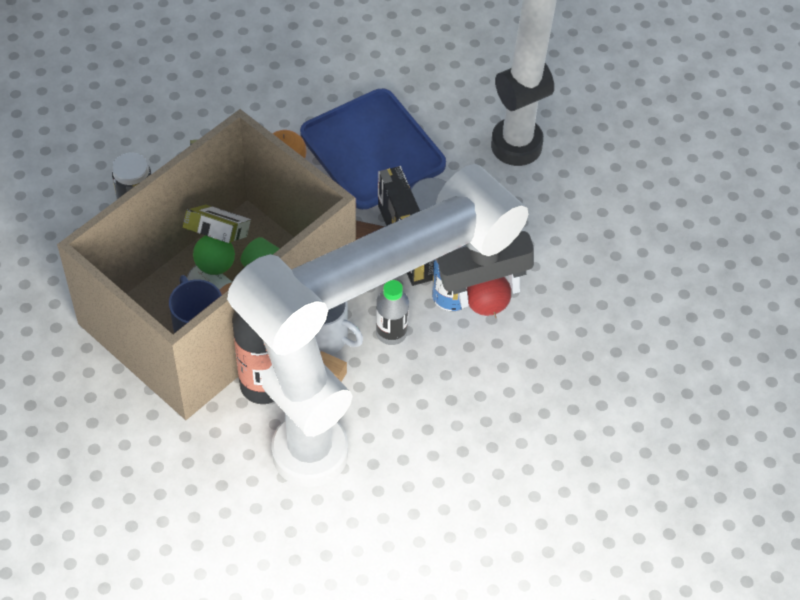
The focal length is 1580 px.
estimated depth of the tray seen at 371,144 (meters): 2.8
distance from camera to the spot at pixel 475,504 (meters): 2.4
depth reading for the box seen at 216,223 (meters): 2.5
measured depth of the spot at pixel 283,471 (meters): 2.4
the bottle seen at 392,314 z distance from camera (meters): 2.5
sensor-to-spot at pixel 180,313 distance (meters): 2.5
